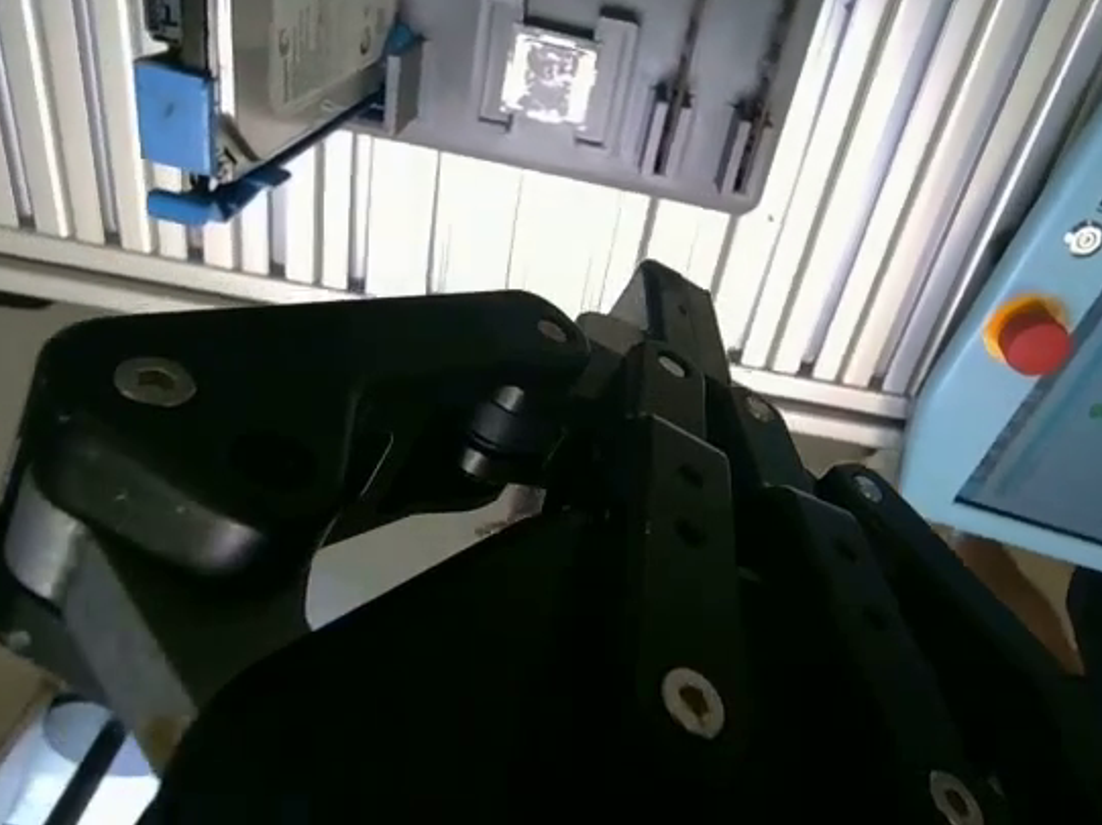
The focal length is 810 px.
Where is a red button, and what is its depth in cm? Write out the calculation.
Position in the image: (1033, 337)
Edge pixels: (1010, 319), (1057, 367)
Apparent span = √((1057 - 1010)² + (367 - 319)²) = 67 px
Actual span ≈ 3.1 cm
Distance = focal length · actual span / apparent span = 810 · 3.1 / 67 = 37.5 cm
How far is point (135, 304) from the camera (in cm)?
41.1
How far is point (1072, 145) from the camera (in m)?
0.34
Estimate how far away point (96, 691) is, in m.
0.07
